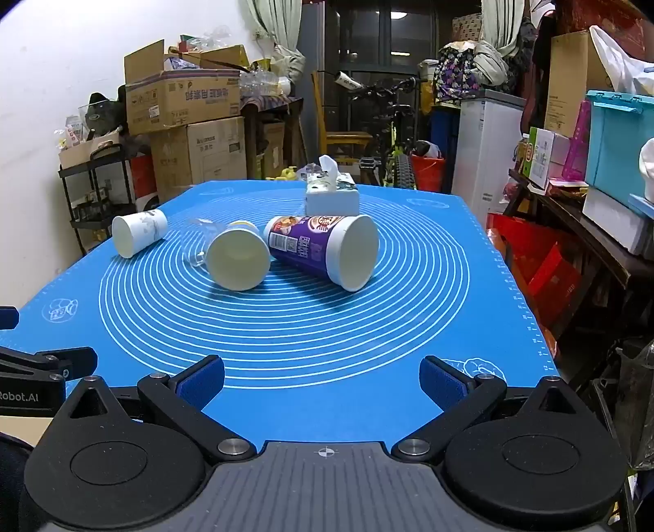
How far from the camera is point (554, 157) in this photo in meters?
0.730

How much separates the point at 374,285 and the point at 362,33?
10.717 feet

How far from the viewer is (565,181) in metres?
0.696

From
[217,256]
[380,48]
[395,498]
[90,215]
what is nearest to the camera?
[395,498]

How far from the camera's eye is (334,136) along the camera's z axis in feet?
6.583

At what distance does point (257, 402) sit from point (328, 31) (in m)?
2.930

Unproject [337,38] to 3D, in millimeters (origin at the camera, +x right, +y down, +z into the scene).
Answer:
(100, -2377, 2200)

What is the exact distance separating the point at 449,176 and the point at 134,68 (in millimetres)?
2080

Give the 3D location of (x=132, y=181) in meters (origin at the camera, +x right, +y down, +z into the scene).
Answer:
(-0.827, -0.454, 1.055)

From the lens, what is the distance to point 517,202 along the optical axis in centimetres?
107.6

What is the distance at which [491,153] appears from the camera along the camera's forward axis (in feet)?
4.082

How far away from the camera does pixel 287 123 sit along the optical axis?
1.776 m

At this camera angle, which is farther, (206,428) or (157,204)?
(157,204)

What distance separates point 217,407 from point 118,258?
34.8cm

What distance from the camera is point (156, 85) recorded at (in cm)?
79.1

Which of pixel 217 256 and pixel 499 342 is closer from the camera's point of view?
pixel 499 342

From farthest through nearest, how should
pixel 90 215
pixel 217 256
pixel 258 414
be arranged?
pixel 90 215
pixel 217 256
pixel 258 414

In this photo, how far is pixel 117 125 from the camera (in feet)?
3.016

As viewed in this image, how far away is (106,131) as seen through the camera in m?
0.897

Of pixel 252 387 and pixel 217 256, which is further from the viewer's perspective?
pixel 217 256

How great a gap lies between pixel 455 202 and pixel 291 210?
0.362m

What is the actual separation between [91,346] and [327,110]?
274.7 cm

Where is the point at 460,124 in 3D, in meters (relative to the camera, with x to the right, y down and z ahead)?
(0.868, -1.058, 1.645)
